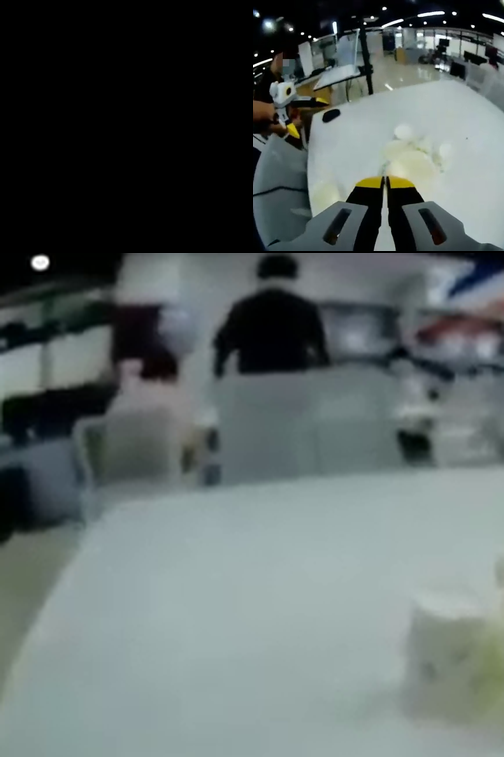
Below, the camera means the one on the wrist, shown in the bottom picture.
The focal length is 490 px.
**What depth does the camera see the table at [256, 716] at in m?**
about 0.36 m

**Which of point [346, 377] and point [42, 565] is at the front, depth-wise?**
point [346, 377]

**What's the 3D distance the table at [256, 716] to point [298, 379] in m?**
about 0.96 m

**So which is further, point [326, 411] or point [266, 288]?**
point [266, 288]

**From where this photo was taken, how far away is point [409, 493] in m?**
about 0.98 m

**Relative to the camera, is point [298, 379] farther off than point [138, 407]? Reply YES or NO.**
NO

